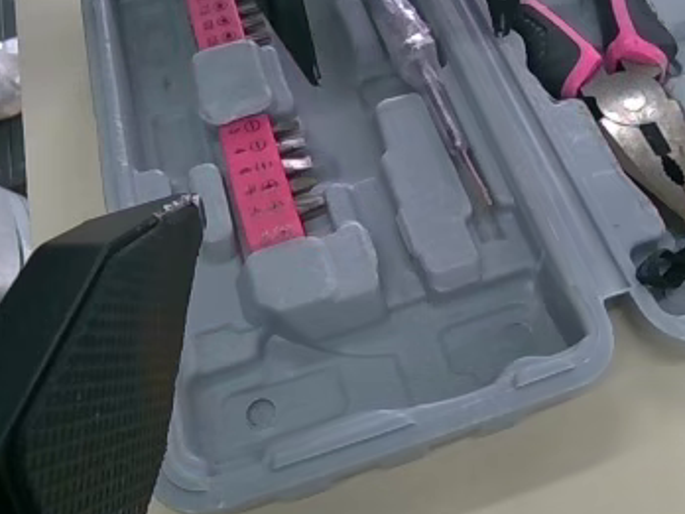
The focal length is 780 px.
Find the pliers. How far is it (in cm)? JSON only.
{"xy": [644, 125], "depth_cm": 23.1}
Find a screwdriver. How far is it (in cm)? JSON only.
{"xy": [402, 28], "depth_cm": 25.4}
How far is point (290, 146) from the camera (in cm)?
23.4
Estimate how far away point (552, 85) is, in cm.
24.5
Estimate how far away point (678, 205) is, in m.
0.215
